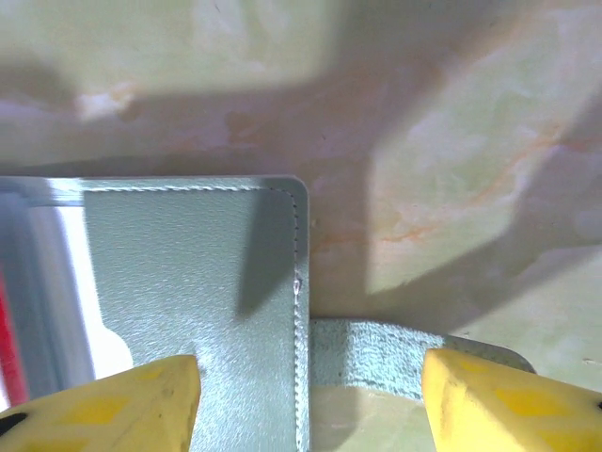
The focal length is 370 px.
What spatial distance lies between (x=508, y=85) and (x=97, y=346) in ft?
0.439

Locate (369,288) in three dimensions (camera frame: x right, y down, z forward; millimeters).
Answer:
(19, 18, 105)

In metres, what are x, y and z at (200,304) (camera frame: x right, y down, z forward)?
(-0.028, 0.021, 0.099)

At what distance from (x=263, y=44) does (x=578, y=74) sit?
0.259 ft

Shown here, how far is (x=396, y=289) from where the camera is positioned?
10.5 centimetres

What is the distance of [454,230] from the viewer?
0.330 feet

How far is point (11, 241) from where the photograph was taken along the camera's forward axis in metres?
0.095

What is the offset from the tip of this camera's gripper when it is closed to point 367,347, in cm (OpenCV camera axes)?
(1.7, 0.0, 1.6)

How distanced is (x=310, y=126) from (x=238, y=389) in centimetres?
7.6

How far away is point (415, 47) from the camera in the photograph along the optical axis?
0.090 meters

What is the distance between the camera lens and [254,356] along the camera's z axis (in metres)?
0.102

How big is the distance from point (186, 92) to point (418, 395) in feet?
0.363

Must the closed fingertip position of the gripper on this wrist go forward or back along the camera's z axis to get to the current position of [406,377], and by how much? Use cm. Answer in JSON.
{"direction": "forward", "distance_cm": 1.9}

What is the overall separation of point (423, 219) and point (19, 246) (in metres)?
0.109

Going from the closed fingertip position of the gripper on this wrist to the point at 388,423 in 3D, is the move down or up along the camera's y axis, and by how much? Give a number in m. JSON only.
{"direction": "down", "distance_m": 0.026}

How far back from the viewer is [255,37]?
90 millimetres

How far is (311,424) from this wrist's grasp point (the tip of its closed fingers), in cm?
3.6

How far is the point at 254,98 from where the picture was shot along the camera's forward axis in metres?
0.094

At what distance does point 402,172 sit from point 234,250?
0.049 m

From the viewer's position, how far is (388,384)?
0.369ft

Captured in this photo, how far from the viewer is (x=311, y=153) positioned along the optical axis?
97 mm

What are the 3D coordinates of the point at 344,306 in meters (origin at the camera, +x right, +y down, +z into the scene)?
(0.012, 0.023, 0.107)
